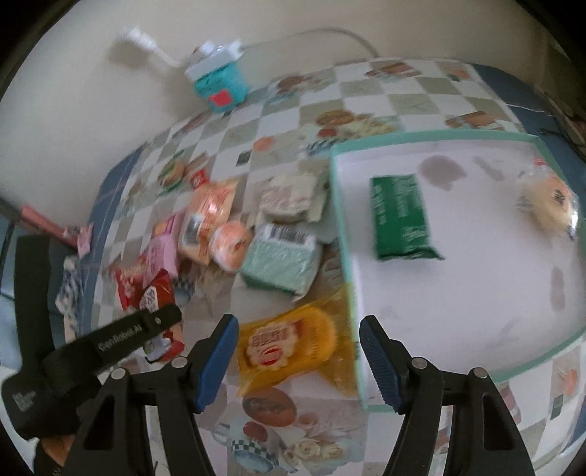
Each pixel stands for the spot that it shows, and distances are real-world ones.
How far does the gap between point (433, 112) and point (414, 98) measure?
0.040m

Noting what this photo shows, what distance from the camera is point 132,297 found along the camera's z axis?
0.776ft

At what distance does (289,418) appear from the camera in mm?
159

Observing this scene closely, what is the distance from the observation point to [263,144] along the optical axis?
0.279 m

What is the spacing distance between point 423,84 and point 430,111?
85mm

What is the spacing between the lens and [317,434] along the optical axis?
0.481 ft

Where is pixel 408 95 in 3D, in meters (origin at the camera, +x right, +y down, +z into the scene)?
(0.163, -0.237, 0.234)

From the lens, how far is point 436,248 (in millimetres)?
166

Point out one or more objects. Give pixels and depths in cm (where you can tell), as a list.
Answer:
- dark green packet (401, 217): 15.9 cm
- clear-wrapped bun (552, 203)
- yellow snack packet (289, 344)

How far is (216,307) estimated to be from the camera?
0.219 meters

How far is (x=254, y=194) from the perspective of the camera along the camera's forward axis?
0.252 m

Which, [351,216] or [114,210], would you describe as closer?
[351,216]

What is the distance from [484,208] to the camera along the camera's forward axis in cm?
15.8

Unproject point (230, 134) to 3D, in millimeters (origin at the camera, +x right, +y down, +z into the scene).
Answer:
(-110, -204, 320)

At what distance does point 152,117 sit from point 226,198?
46.1 centimetres

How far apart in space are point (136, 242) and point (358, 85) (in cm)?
45.1

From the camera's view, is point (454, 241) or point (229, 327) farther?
point (454, 241)

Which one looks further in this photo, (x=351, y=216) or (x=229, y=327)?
(x=351, y=216)
